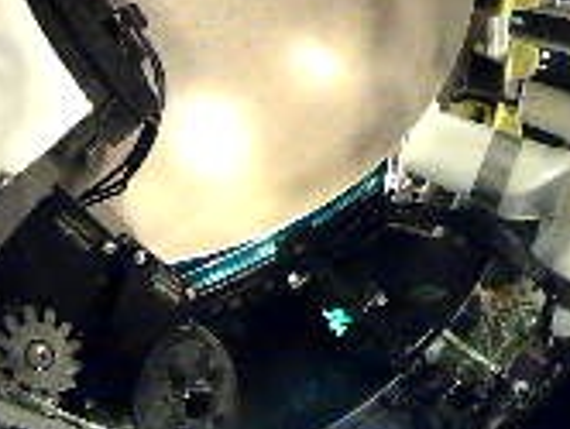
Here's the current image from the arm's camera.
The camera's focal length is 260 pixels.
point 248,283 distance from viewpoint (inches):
13
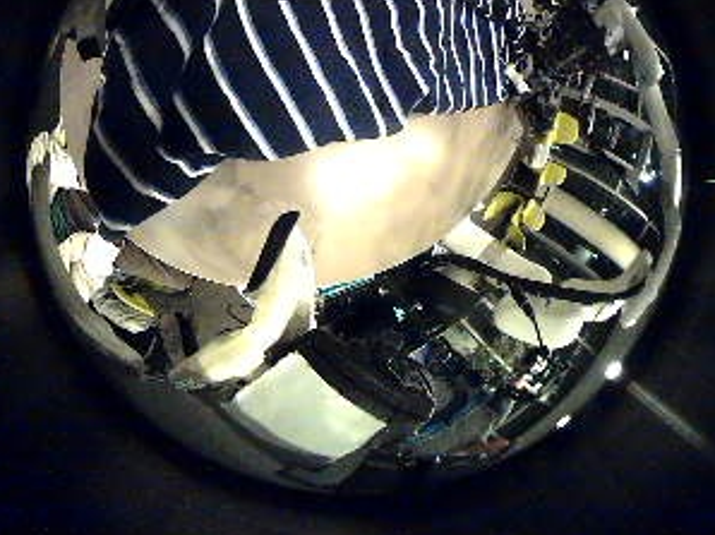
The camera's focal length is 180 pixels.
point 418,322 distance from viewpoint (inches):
17
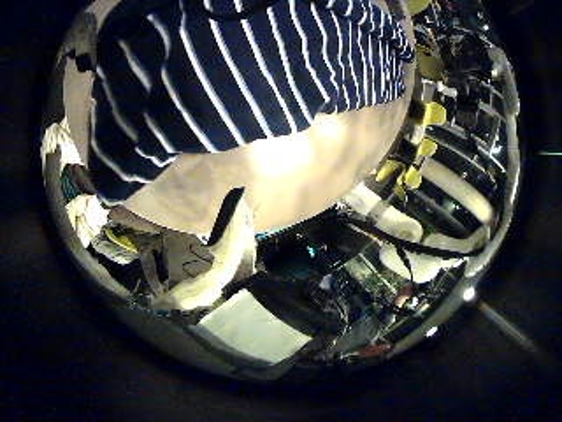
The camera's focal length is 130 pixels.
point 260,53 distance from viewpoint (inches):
4
